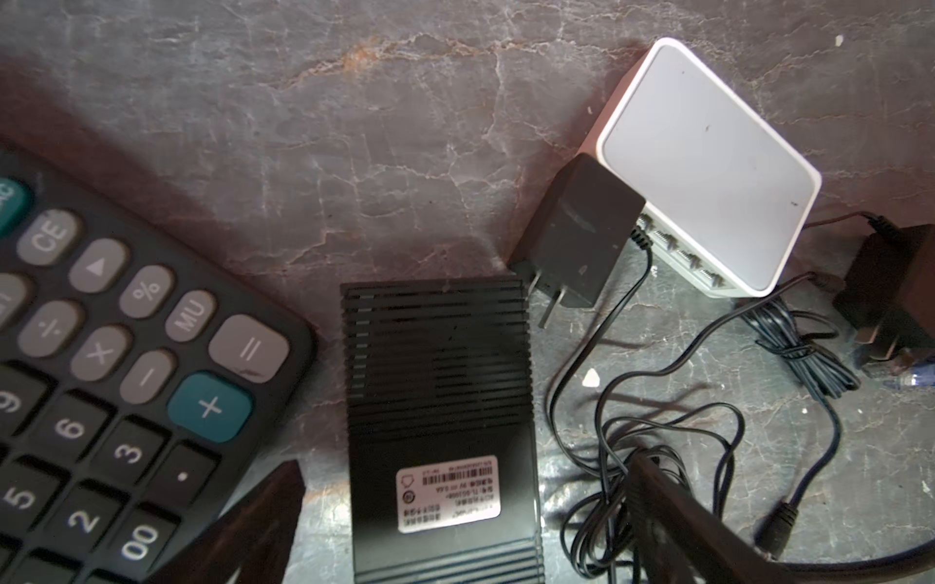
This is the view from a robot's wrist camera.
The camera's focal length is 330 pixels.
How far apart sideways are the gripper tips and the white switch, and in what direction?
A: left 11.0 cm
B: right 11.0 cm
B: right 11.0 cm
how to center the jaws on the black slotted box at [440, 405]? left or right, up or down, how much
Give it in cm.
Left 0.7 cm; up 0.1 cm
How far should you strafe to line up with the calculator?
A: right 11.2 cm
B: left 11.2 cm
B: left 11.2 cm
